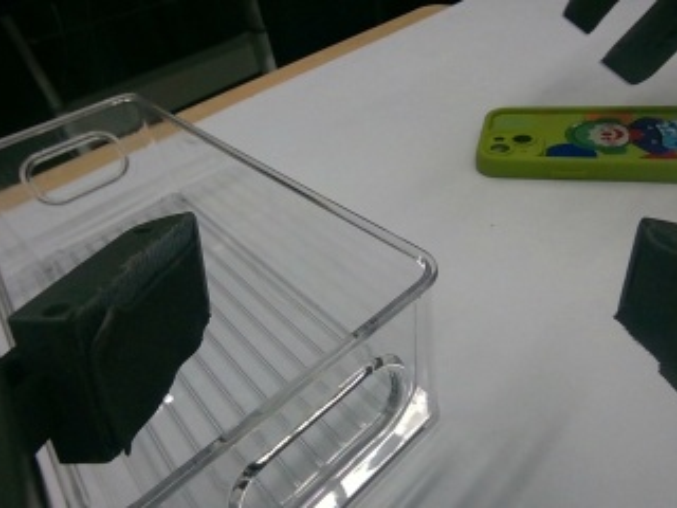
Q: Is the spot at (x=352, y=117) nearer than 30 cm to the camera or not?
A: No
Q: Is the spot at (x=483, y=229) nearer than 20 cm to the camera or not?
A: No
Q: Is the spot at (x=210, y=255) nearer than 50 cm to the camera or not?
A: Yes
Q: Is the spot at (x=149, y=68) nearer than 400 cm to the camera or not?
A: Yes
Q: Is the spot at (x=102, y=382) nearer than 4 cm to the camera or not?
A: No
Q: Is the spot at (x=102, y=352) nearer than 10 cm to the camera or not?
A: Yes
